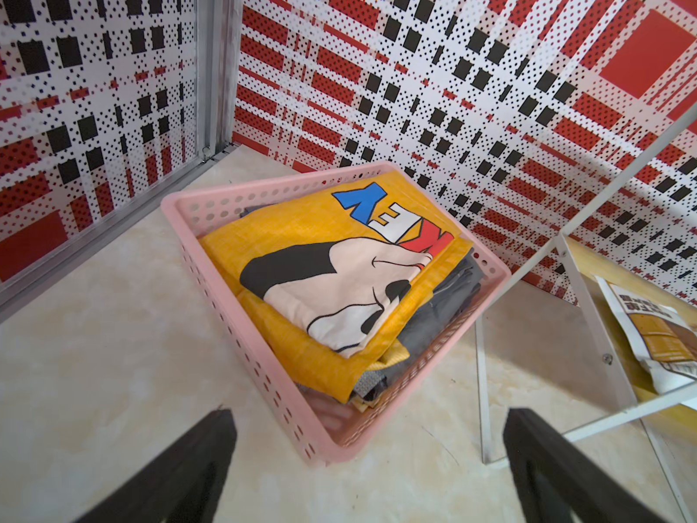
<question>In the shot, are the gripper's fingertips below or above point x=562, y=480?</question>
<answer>Above.</answer>
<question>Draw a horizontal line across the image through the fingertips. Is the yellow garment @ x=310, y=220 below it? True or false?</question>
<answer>False.</answer>
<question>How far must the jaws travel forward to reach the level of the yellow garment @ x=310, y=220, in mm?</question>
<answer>243 mm.</answer>
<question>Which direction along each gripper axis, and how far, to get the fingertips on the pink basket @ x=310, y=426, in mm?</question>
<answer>37 mm to the left, 85 mm down and 60 mm forward.</answer>
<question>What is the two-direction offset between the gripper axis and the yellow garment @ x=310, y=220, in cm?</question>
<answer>6.4 cm to the left and 2.3 cm down.</answer>
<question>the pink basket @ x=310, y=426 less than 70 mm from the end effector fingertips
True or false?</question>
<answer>False.</answer>
